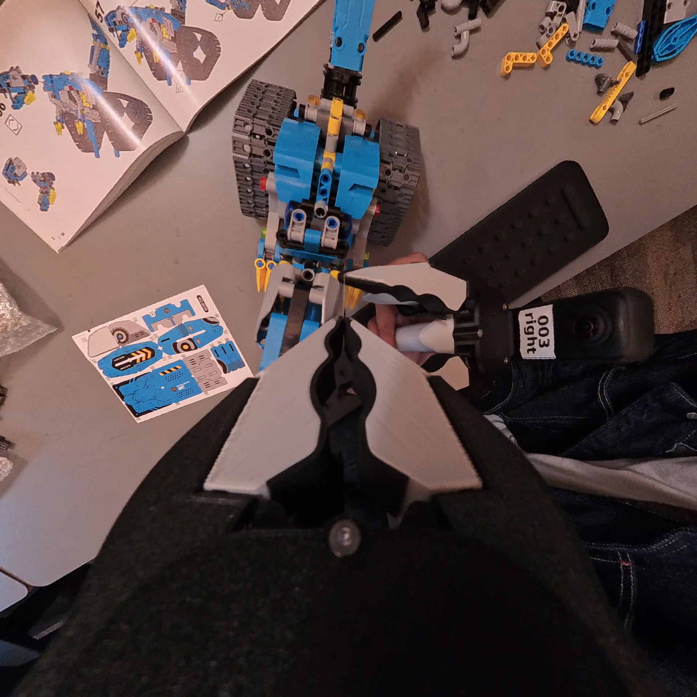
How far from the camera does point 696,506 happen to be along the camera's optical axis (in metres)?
0.247

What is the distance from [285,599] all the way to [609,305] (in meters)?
0.217

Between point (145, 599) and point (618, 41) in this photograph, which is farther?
point (618, 41)

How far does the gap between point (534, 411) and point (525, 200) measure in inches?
10.73

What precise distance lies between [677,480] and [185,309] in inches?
20.51

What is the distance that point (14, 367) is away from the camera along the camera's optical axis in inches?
13.71

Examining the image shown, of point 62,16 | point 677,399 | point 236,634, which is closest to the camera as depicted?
point 236,634

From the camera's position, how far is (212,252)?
1.072 feet

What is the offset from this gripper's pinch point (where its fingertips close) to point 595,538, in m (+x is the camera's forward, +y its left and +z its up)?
(0.106, -0.218, -0.182)

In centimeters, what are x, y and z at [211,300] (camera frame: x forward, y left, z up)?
(34.4, 16.1, 5.7)

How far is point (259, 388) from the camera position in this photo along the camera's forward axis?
0.090 meters

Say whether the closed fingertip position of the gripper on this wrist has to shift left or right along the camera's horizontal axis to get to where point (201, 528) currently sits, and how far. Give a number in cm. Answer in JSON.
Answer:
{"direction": "left", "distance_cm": 2.8}

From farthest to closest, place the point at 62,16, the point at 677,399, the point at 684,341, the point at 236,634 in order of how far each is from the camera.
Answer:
the point at 684,341 → the point at 677,399 → the point at 62,16 → the point at 236,634

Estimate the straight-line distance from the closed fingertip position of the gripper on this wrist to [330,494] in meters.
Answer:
0.330

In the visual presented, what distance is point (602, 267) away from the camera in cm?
110.4

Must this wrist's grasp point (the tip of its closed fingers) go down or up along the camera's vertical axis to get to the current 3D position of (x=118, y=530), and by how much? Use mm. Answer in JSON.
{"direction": "down", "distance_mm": 49}

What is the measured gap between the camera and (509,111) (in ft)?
1.006

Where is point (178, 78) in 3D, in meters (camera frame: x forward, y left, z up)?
(0.263, 0.153, 0.242)

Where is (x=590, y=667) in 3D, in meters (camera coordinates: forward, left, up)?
(0.039, -0.032, -0.042)

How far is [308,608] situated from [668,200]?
0.543 m

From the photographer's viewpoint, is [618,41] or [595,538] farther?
[618,41]

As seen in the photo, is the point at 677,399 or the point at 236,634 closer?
the point at 236,634

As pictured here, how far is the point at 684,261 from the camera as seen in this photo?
1126 mm

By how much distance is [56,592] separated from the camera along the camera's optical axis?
73.3 cm

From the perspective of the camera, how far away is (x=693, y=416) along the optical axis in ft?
0.904

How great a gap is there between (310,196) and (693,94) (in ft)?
1.483

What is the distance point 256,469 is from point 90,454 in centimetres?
48.1
